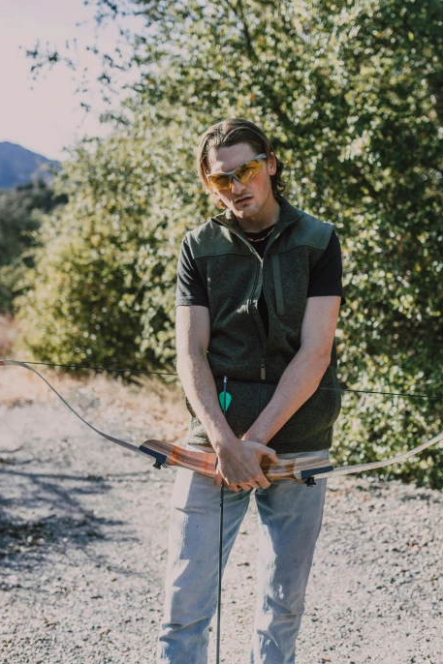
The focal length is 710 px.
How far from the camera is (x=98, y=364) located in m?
10.8

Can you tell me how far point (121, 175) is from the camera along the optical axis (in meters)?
7.52

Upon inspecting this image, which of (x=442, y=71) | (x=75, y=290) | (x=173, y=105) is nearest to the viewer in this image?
(x=442, y=71)

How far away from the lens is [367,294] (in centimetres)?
540

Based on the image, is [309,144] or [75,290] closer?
[309,144]

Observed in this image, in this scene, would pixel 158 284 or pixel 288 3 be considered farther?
pixel 158 284

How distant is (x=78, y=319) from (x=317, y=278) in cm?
894

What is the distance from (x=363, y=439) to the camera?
5.76 metres

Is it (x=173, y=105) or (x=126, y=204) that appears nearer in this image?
(x=173, y=105)

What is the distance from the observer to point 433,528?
15.4ft

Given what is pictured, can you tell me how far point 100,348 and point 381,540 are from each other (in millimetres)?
6783

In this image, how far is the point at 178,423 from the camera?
7.58 m

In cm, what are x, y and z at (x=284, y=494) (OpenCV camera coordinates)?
(20, 51, 223)

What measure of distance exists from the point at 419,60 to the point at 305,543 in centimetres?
411

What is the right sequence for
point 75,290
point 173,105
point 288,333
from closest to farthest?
point 288,333 → point 173,105 → point 75,290

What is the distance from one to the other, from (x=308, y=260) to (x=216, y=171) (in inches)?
16.2

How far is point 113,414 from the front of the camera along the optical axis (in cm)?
821

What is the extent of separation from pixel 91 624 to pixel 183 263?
2149mm

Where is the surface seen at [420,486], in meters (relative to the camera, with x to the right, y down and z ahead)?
(1.55, 1.20, 5.55)

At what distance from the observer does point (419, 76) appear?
506 cm

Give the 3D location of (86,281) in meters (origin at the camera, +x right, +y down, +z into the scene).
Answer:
(-2.04, -0.77, 10.77)

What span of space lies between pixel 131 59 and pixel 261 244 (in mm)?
4678

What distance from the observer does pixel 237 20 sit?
5711 mm
